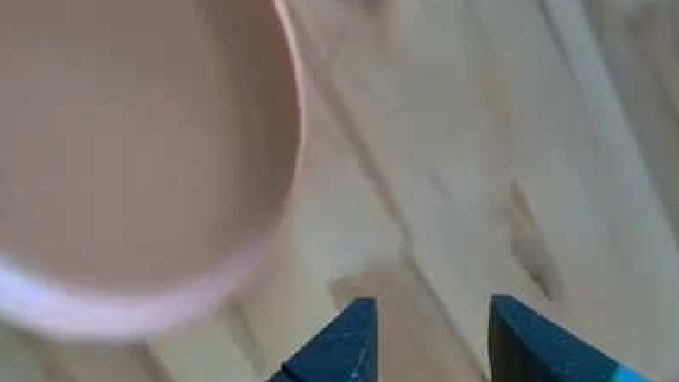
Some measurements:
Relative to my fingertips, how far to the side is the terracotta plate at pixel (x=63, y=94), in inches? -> My estimate is 5.4 in left.
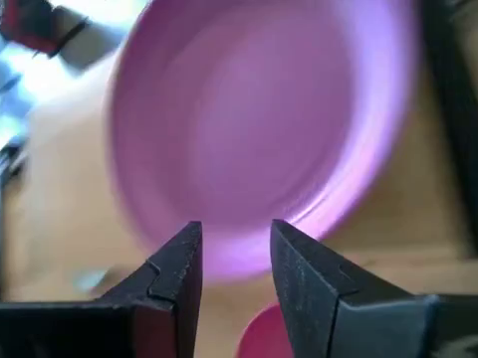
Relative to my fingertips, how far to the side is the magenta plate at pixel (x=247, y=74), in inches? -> My estimate is 0.6 in right.
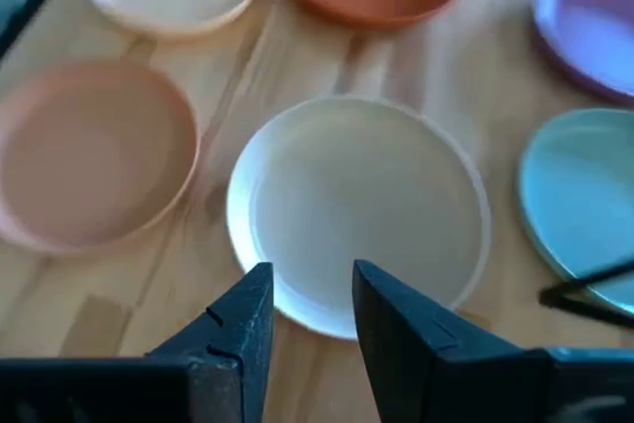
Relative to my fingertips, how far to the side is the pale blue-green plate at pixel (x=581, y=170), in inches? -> My estimate is 10.4 in right.
